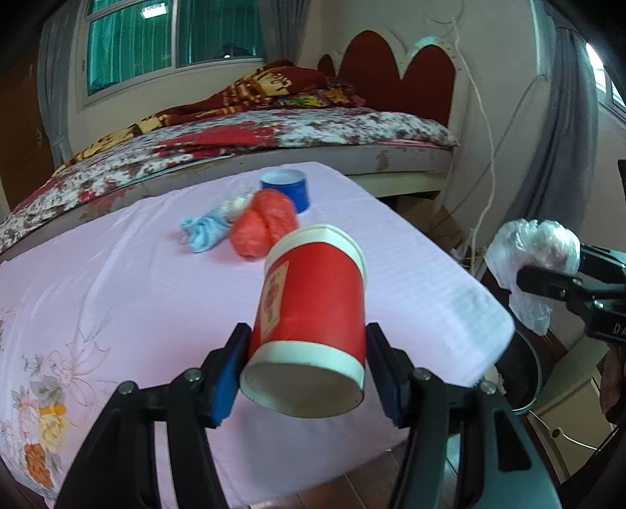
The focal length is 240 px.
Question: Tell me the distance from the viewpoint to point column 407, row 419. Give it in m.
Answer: Approximately 0.063 meters.

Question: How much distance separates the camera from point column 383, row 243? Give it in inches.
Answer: Approximately 12.0 inches.

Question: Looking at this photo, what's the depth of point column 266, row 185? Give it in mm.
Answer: Approximately 331 millimeters.

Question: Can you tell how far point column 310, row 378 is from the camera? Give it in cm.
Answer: Approximately 7.9 centimeters.

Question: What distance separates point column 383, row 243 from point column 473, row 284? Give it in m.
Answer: Approximately 0.131 meters.

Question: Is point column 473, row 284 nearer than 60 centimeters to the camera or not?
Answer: Yes.

